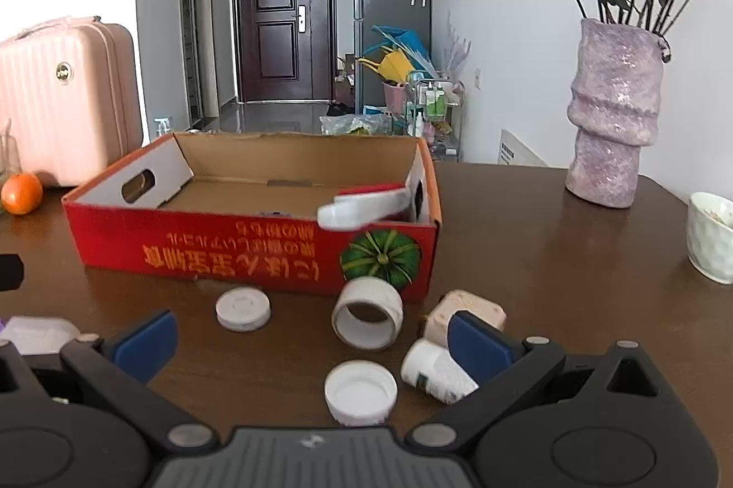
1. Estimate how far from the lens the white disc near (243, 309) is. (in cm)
30.2 cm
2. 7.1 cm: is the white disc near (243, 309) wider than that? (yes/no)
no
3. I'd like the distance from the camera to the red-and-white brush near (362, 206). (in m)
0.253 m
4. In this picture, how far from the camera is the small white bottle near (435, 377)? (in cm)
21.9 cm
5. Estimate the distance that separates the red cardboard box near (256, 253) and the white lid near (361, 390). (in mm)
138 mm
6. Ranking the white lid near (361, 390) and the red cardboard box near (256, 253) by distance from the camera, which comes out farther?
the red cardboard box
